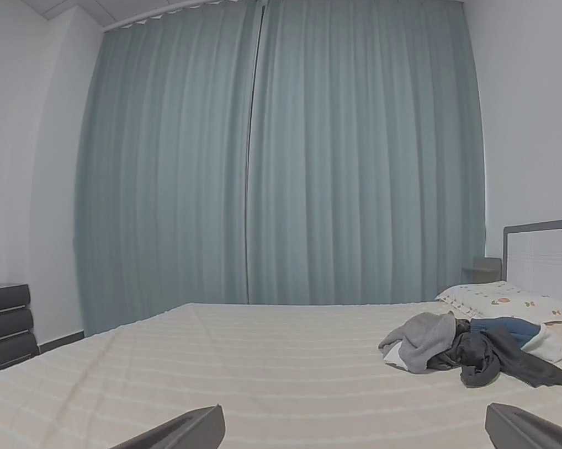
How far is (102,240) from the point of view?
7.512 feet

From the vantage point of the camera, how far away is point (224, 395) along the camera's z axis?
0.563 meters

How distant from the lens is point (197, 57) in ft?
7.381

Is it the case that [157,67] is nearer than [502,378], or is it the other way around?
[502,378]

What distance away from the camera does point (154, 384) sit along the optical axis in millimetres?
612

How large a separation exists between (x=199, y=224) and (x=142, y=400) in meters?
1.619

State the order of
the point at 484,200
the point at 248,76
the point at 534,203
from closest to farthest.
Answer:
the point at 534,203, the point at 484,200, the point at 248,76

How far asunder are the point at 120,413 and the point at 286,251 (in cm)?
152.7

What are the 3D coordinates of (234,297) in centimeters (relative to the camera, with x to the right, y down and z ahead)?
(-33.2, 49.6, 198.5)

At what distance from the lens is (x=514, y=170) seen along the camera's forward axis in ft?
4.418

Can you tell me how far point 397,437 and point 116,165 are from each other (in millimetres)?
2631

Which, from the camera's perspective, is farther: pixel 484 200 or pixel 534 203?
pixel 484 200

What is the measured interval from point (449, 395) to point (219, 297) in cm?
174.9

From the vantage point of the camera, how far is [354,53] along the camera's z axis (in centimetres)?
200.5

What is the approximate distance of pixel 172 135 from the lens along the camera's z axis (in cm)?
221.1

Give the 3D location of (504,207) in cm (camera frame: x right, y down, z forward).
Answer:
(138.4, -15.6, 145.7)

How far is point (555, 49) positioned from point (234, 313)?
2.122 m

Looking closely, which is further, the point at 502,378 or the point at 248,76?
the point at 248,76

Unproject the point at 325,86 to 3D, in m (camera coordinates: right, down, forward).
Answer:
(0.285, -1.014, 2.011)

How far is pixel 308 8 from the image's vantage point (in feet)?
6.964

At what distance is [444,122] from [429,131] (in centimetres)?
14.8

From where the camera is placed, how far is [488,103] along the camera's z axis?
5.415ft

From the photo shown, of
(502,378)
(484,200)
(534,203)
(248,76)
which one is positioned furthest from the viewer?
(248,76)
